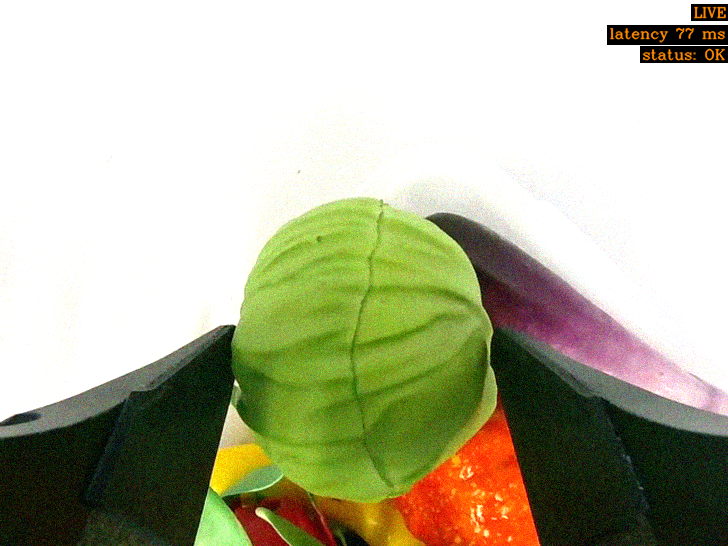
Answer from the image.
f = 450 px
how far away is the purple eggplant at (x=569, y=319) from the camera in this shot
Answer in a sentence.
The camera depth at the purple eggplant at (x=569, y=319) is 7.2 in.
